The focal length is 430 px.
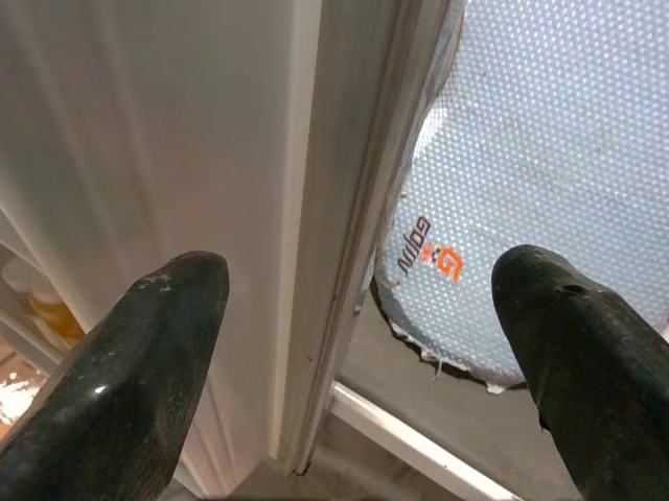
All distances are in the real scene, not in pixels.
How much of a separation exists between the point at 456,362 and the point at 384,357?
73mm

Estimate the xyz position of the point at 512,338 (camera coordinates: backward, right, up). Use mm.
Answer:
(-92, 38, -19)

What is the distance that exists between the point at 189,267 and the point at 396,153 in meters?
0.081

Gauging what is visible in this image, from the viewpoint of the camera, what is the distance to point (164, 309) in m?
0.068

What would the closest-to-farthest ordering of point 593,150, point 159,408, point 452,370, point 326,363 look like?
point 159,408
point 326,363
point 593,150
point 452,370

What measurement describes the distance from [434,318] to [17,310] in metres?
0.437

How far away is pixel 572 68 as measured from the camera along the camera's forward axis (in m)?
0.366

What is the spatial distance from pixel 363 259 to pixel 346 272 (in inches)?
0.42

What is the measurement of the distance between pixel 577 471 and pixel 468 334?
0.357 meters

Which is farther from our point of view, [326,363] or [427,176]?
[427,176]

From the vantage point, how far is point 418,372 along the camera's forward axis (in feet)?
1.442

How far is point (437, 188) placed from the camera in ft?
1.371

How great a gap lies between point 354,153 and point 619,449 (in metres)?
0.104

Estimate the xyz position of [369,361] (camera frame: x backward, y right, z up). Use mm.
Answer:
(-444, 34, -116)

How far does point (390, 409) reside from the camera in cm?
41.9

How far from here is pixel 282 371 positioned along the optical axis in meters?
0.292

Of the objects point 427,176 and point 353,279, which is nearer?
point 353,279

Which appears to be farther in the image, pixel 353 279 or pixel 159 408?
pixel 353 279

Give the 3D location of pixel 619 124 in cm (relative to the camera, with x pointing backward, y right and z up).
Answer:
(-36.4, 24.4, 11.0)

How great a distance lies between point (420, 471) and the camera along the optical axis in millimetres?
402

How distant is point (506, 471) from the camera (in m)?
0.396

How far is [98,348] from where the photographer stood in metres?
0.060

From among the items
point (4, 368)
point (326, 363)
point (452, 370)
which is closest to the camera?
point (326, 363)
